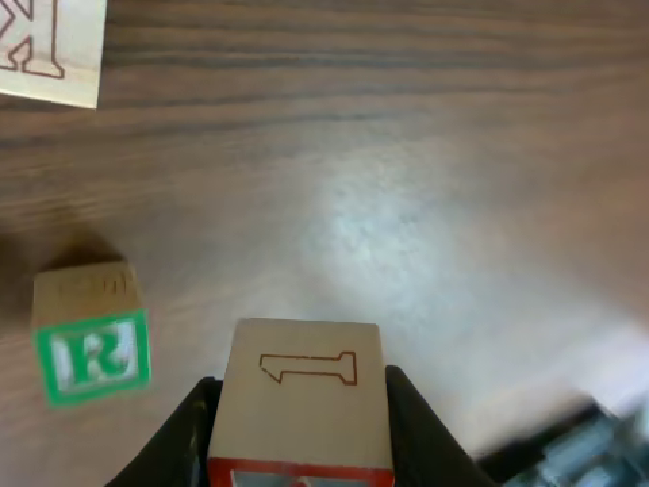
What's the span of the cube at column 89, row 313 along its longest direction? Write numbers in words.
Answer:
four centimetres
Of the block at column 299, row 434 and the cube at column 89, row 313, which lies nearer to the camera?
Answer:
the block
